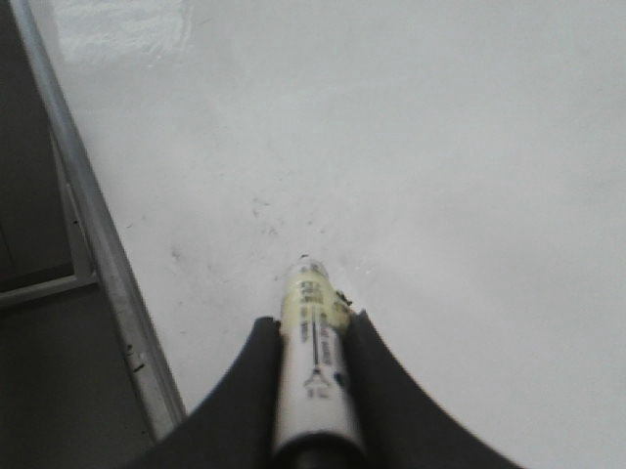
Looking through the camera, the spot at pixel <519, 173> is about 20.1 centimeters away.
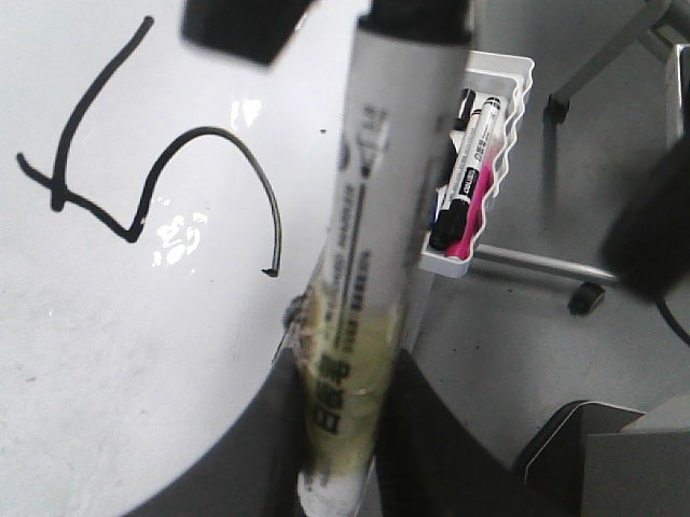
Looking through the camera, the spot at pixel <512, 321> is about 111.1 centimeters away.
